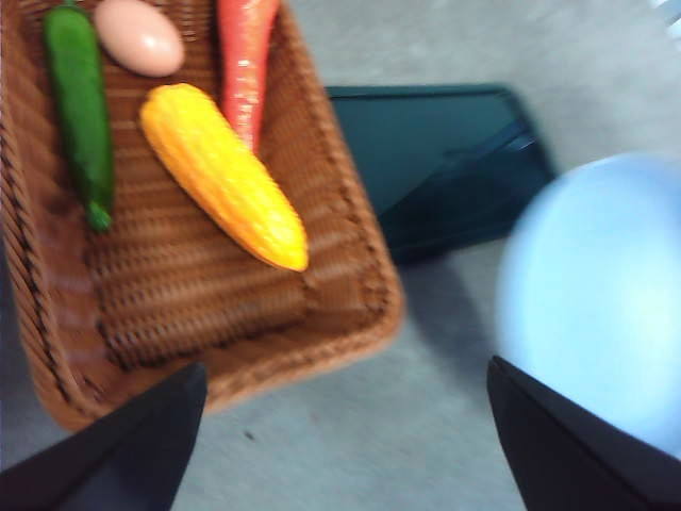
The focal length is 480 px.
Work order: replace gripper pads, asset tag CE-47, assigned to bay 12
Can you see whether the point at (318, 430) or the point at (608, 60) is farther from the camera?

the point at (608, 60)

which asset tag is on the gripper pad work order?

CE-47

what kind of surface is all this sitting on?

A plain gray surface

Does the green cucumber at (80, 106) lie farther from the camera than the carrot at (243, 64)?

no

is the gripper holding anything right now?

No, nothing between the fingers

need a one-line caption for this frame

A wrist-camera view of a brown woven basket holding toy-like food, with a dark flat object and a blurry pale blue item beside it.

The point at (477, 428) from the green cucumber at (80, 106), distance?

around 13.7 inches

